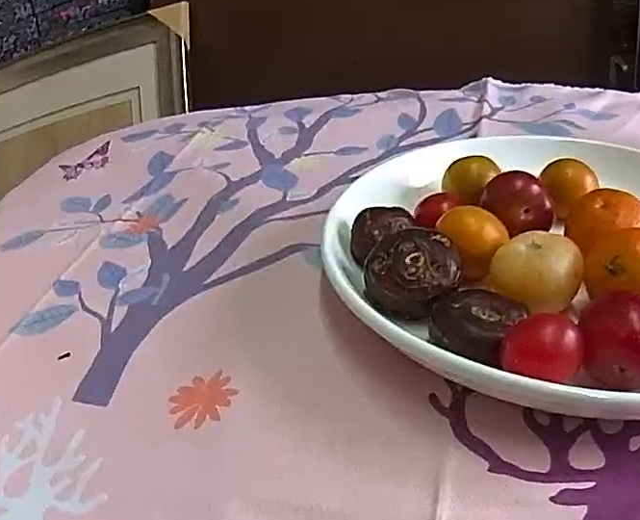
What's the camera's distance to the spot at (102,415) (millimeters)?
around 251mm

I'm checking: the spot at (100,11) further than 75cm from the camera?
yes

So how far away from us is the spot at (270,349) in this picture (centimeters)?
around 26.8cm

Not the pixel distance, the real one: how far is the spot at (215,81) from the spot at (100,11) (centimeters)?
around 36.2cm

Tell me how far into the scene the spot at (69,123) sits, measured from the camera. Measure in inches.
around 45.5in

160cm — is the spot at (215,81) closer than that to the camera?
yes

